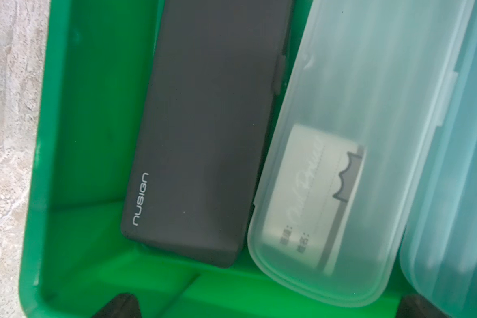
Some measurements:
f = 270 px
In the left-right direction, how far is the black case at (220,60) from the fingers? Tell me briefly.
Taken left-right from the claw, the black case at (220,60) is located 0.026 m left.
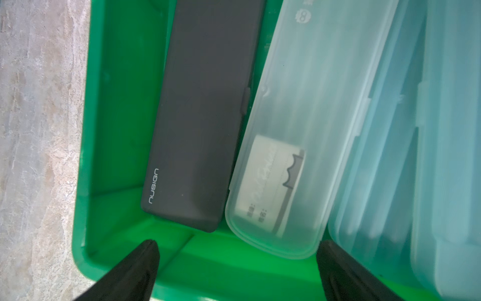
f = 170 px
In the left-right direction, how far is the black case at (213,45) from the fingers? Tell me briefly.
Taken left-right from the claw, the black case at (213,45) is located 0.019 m left.
